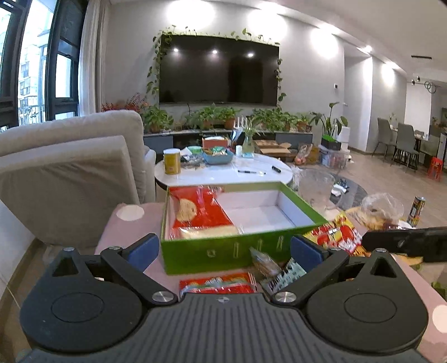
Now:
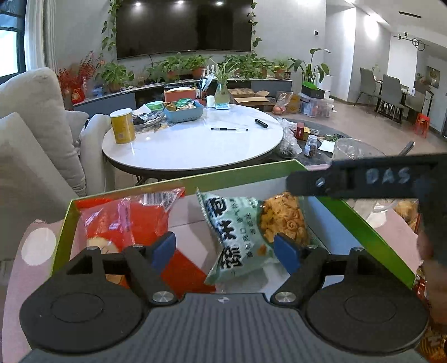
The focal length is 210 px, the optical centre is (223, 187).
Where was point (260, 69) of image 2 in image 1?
[284, 123]
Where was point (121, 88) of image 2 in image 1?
[161, 130]
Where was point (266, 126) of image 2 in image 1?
[279, 171]
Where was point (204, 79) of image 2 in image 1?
[235, 130]
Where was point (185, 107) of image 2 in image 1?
[219, 153]
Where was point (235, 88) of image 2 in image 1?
[261, 139]
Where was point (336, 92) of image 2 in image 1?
[355, 143]
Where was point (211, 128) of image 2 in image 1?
[238, 171]
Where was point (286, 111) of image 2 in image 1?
[306, 162]
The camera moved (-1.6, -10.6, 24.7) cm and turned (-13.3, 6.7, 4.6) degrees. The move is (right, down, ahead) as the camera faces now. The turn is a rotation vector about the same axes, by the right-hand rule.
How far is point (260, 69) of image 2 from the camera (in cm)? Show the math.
Same point in image 1: (284, 123)
Lens distortion: too large to triangulate
Depth ≈ 225.5 cm
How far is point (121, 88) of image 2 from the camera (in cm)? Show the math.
Same point in image 1: (161, 130)
Lens distortion: too large to triangulate
Depth ≈ 180.3 cm
